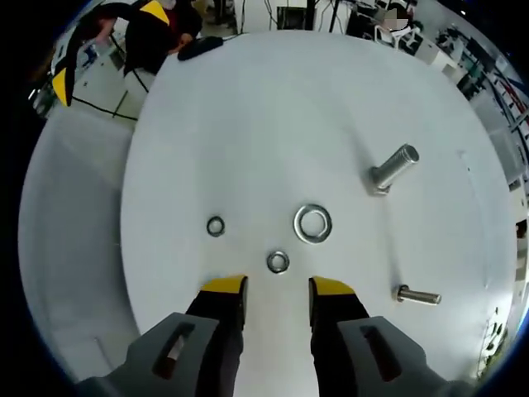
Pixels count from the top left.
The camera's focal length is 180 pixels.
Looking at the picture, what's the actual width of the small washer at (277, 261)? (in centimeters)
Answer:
1.9 centimeters.
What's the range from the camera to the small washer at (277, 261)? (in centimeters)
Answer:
14.1 centimeters.
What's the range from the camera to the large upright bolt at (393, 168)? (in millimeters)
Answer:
119 millimeters.
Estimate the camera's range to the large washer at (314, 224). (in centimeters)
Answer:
15.0 centimeters.
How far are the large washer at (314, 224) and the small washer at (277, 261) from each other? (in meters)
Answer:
0.045 meters.
